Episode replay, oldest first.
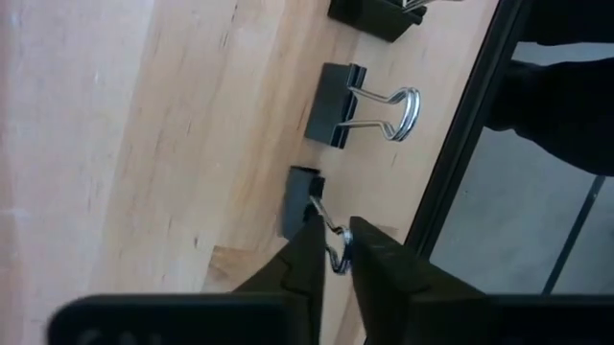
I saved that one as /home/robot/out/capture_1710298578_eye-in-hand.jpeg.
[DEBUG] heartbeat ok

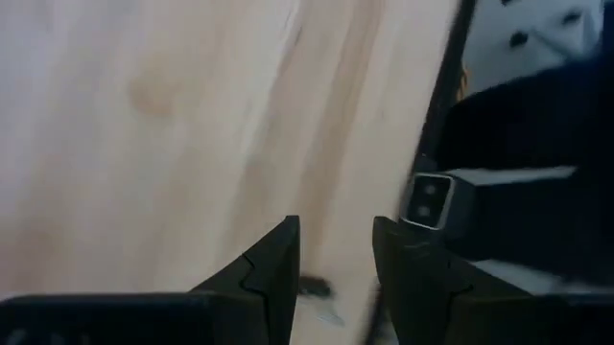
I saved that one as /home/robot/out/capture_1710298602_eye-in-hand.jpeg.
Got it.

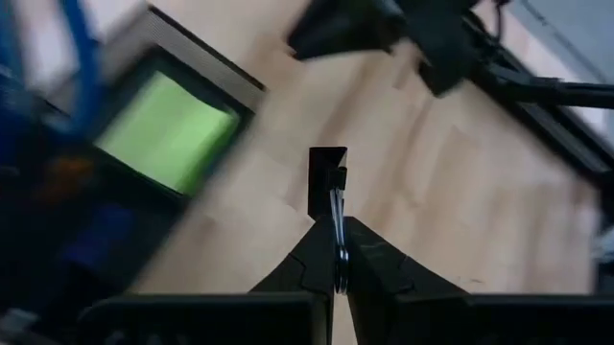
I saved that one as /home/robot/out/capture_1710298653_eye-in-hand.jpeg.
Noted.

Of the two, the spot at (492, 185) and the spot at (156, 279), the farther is the spot at (492, 185).
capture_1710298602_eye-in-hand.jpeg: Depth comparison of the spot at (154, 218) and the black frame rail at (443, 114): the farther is the black frame rail at (443, 114).
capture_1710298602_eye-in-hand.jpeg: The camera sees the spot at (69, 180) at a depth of 20.5 centimetres.
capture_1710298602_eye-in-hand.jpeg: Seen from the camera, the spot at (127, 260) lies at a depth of 21.6 centimetres.
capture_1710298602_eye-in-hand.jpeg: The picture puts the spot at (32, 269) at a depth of 19.8 centimetres.
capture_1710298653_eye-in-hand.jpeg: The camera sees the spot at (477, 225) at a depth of 35.9 centimetres.
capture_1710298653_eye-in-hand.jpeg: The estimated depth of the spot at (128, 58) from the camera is 24.2 centimetres.
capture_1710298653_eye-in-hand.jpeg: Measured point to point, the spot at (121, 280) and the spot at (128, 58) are 16.8 centimetres apart.
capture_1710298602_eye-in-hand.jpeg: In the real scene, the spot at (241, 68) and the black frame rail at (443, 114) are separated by 19.3 centimetres, point to point.
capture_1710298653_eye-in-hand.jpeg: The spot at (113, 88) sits 24.1 centimetres from the camera.
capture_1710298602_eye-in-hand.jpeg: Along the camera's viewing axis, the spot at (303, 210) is 25.8 centimetres out.
